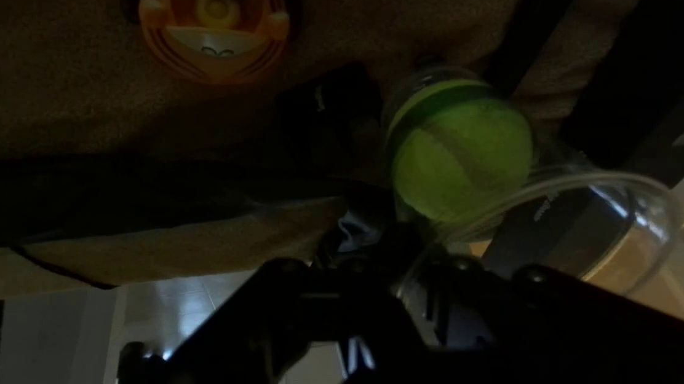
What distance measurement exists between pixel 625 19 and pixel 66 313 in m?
1.91

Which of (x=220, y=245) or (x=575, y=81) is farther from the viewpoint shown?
(x=220, y=245)

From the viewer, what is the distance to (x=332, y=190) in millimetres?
347

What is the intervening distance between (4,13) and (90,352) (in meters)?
1.72

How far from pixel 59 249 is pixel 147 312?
1.86 meters

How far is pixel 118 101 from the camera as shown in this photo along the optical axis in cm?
29.8

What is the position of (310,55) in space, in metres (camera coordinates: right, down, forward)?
(-0.021, -0.091, 0.299)

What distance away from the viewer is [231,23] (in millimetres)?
215

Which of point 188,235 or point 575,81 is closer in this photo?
point 575,81

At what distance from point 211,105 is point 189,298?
191.5 centimetres

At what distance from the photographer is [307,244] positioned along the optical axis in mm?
489

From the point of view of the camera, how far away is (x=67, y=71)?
27.4 centimetres

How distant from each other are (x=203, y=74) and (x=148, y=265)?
0.964 feet

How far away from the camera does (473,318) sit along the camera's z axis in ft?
0.34

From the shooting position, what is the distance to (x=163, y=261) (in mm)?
464

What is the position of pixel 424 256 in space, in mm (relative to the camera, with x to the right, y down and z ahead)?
(25, 20, 142)

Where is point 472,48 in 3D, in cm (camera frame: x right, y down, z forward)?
(9.2, -10.1, 31.9)

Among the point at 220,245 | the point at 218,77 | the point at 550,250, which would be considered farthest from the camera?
the point at 220,245

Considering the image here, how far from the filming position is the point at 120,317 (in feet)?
5.96

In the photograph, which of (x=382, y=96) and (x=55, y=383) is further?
(x=55, y=383)

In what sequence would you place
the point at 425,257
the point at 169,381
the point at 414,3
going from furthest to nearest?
the point at 414,3
the point at 425,257
the point at 169,381

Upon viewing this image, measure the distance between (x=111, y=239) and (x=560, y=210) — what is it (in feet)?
1.32

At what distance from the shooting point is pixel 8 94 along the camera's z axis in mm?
278
